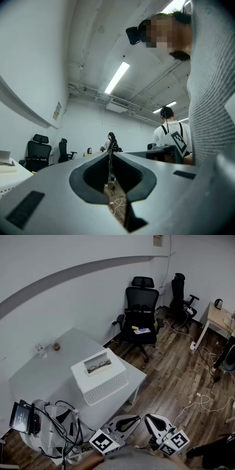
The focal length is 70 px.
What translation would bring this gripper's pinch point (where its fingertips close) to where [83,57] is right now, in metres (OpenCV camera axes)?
(-0.839, -1.616, 1.209)

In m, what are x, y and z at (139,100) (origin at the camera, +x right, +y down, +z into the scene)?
(1.265, -0.963, 3.890)

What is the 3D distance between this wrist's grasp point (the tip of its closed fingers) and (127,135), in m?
3.800

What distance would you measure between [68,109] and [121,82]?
103.98 inches

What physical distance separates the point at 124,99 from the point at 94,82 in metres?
1.787

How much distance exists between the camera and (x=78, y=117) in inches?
110.41

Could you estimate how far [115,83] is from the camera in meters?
2.047

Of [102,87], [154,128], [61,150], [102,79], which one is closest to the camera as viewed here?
[61,150]

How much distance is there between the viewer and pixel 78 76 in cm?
198.6

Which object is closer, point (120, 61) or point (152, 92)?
point (120, 61)

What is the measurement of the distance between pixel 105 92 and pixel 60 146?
8.186ft

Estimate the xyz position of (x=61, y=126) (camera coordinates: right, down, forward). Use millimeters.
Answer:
(-2308, 376, 2313)

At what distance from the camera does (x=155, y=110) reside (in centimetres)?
369.7

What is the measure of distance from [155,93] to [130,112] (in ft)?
5.350

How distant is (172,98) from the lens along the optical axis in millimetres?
3430

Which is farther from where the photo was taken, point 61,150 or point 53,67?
point 61,150

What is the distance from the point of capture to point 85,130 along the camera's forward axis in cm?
279.2

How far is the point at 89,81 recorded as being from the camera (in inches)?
96.96

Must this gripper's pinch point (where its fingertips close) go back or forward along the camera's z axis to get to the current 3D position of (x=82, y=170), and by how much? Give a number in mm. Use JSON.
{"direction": "back", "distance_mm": 53}

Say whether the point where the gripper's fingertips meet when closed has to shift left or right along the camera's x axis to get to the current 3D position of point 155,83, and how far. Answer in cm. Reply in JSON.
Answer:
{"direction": "right", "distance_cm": 157.8}

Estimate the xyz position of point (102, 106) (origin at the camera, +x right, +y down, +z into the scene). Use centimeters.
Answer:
(-79.3, -60.6, 360.7)

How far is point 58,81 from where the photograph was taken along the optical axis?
1.400m

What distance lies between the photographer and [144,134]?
4401 millimetres

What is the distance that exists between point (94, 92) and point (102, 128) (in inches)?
70.31

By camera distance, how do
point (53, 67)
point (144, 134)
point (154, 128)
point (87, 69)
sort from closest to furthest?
point (53, 67), point (87, 69), point (144, 134), point (154, 128)

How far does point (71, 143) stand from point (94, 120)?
1.450m

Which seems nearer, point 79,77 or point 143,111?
point 79,77
